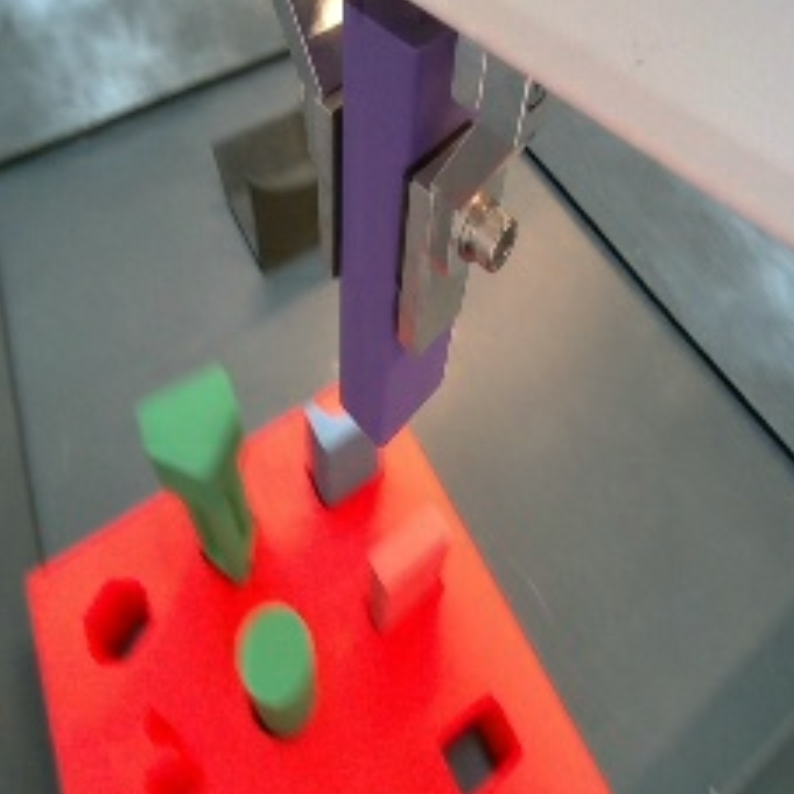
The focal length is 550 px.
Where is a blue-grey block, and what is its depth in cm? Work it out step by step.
Location: (344, 459)
Edge pixels: (338, 414), (348, 494)
Size in the image = √((348 − 338)² + (494 − 414)²) = 81 px
Physical size ≈ 4.8 cm
Depth = focal length × physical size ÷ size in the image = 550 × 4.8 ÷ 81 = 32.6 cm
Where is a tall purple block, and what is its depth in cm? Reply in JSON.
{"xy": [400, 106], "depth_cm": 10.8}
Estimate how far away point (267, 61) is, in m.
0.625
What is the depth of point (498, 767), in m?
0.301
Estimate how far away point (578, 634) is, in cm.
34.4
